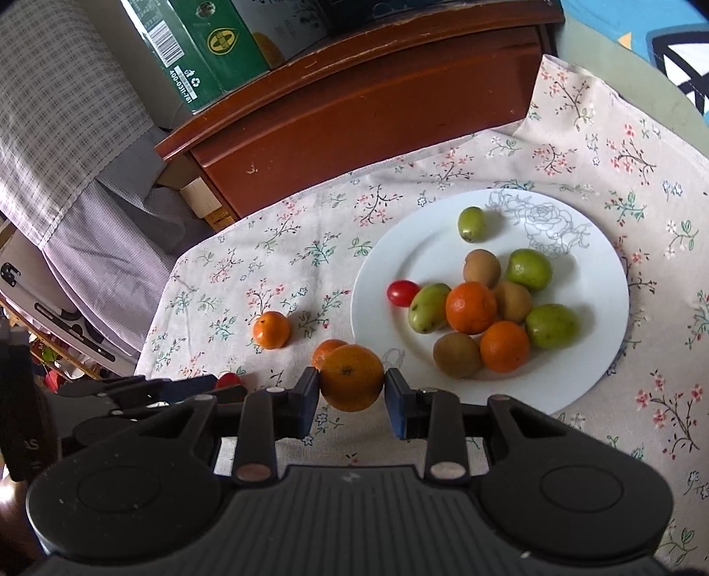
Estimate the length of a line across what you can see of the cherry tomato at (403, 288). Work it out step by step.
Real size ≈ 2.2 cm
Edges: (393, 305), (409, 280)
Apparent size = sqrt((409 - 393)^2 + (305 - 280)^2) = 30 px
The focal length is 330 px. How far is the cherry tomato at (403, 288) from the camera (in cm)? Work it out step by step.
Depth = focal length * real size / apparent size = 330 * 2.2 / 30 = 24.2 cm
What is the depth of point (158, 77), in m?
0.554
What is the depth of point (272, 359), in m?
0.272
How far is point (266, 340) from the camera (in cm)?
26.4
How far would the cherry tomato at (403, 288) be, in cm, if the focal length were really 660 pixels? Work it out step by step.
Depth = focal length * real size / apparent size = 660 * 2.2 / 30 = 48.4 cm
